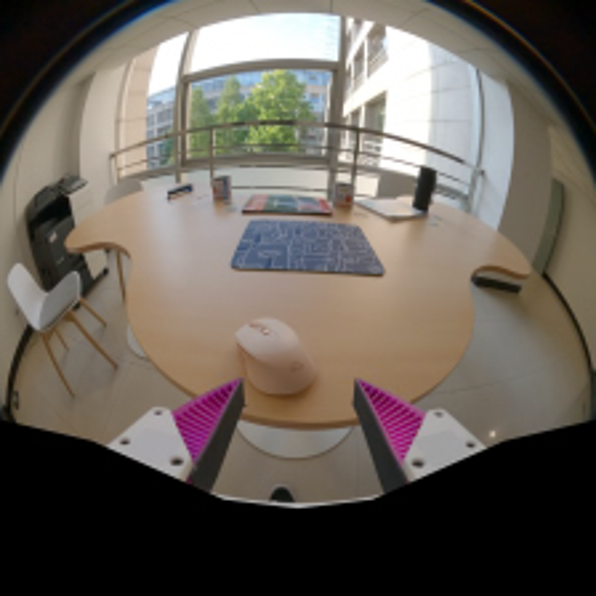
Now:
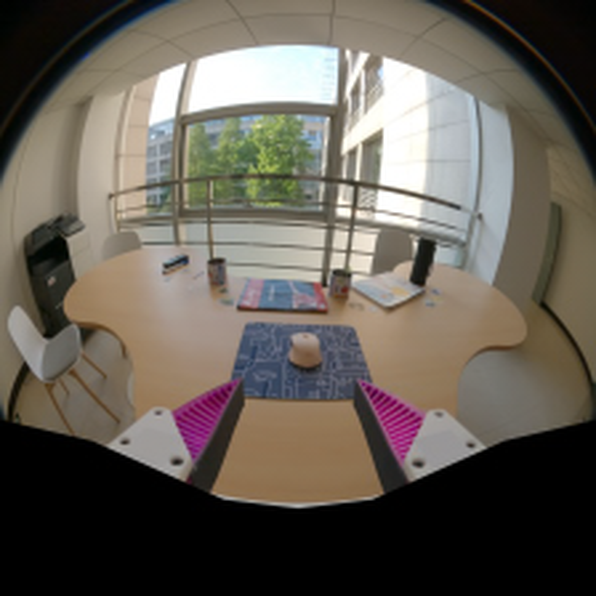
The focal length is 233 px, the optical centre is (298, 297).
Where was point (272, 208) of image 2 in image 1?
[275, 154]
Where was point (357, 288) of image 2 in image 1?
[361, 204]
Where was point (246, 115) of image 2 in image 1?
[248, 72]
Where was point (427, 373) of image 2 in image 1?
[436, 268]
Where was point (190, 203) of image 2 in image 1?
[192, 152]
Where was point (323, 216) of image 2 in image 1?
[325, 161]
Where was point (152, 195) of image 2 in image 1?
[154, 148]
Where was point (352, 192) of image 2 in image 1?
[355, 139]
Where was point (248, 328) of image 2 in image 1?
[252, 223]
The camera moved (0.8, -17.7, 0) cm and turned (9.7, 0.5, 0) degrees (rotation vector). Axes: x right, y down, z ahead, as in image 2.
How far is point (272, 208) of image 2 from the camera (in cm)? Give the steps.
In image 1: (275, 154)
Lens distortion: too large to triangulate
Depth ≈ 204.5 cm
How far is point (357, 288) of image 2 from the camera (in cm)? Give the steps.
In image 1: (361, 204)
Lens distortion: too large to triangulate
Depth ≈ 84.8 cm
